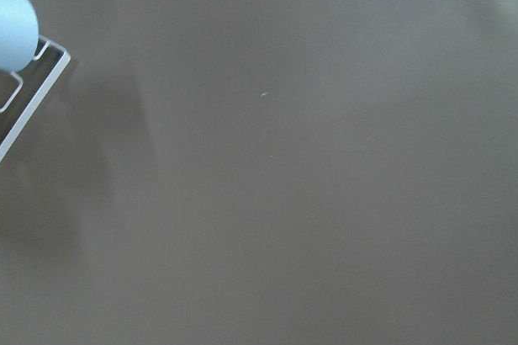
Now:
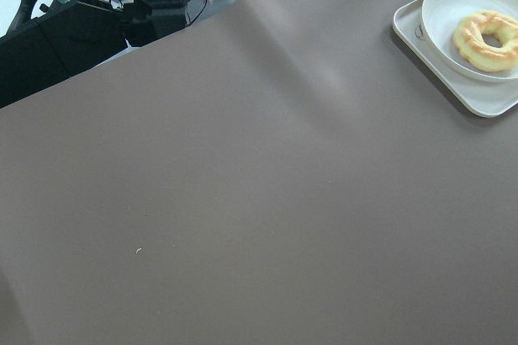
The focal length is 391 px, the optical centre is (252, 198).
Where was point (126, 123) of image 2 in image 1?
out of view
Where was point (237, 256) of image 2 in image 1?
[414, 90]
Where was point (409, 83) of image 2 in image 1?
out of view
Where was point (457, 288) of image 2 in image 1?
out of view
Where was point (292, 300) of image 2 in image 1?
[456, 153]
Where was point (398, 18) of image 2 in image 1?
out of view
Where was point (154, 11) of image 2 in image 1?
out of view
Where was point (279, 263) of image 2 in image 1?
[455, 113]
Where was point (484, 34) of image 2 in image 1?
out of view
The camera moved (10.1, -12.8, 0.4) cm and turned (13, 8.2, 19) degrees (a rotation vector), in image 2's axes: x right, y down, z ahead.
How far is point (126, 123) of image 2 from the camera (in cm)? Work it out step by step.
Match in image 1: out of view, so can't triangulate
Estimated depth ≈ 52.3 cm
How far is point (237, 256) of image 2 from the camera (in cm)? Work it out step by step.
Match in image 1: (414, 90)
Lens distortion: small
With the camera's turn undone = (414, 90) rotated by (-13, -8.2, -19) degrees = (321, 149)
Parallax in y = 149 − 256 = -107 px
Pixels from centre = 149 − 198 = -49 px
Depth = (focal length × move down − pixels from centre × move ahead) ÷ parallax = (391 × (-12.8) − (-49) × 0.4) ÷ (-107) = (-5004.8 − (-19.6)) ÷ (-107) = -4985.2 ÷ (-107) = 46.6 cm
